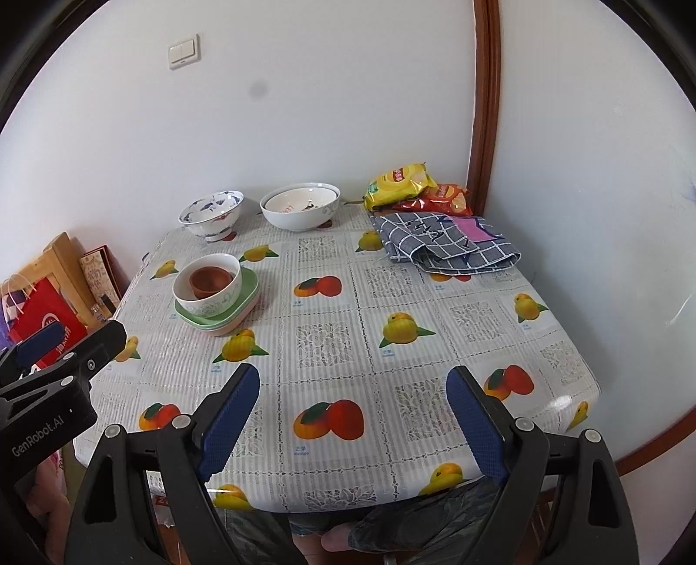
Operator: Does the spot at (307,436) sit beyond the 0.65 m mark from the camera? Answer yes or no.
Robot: no
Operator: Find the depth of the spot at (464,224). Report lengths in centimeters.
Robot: 54.0
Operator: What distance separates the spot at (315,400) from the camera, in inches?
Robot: 12.3
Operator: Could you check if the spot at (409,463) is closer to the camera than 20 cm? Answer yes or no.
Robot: no
